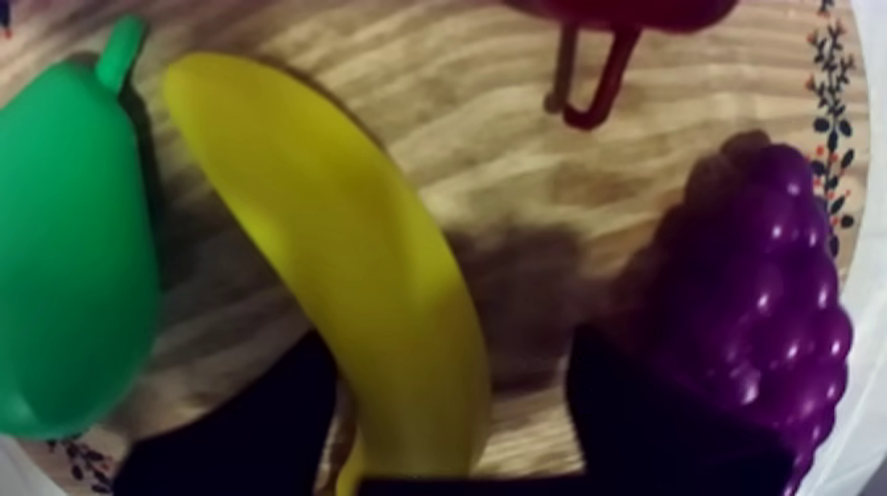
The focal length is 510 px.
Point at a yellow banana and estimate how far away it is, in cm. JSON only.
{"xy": [325, 203], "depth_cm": 8.8}
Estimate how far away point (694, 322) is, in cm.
11.1
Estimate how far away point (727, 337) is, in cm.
10.7
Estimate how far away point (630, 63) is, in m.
0.117
